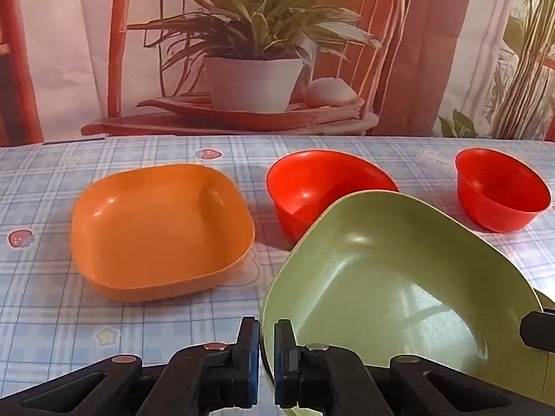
Prompt: With the green plate @ (388, 292) as reference, pick right or left: where is the orange plate @ (160, 231) in the image?
(1) left (2) right
Response: (1)

Prompt: Is the width of the orange plate @ (160, 231) too great for fingers that open to 30cm?
(1) Yes (2) No
Response: (2)

Prompt: The orange plate @ (160, 231) stays where it is. Does the blue checked cloth @ (10, 314) need to move up or down in the image to get there?
(1) down (2) up
Response: (2)

Prompt: Measured from the camera, is the orange plate @ (160, 231) farther or closer than the green plate @ (388, 292)?
(1) farther (2) closer
Response: (1)

Prompt: Which side of the green plate @ (388, 292) is the blue checked cloth @ (10, 314) on in the image, left or right?
(1) right (2) left
Response: (2)

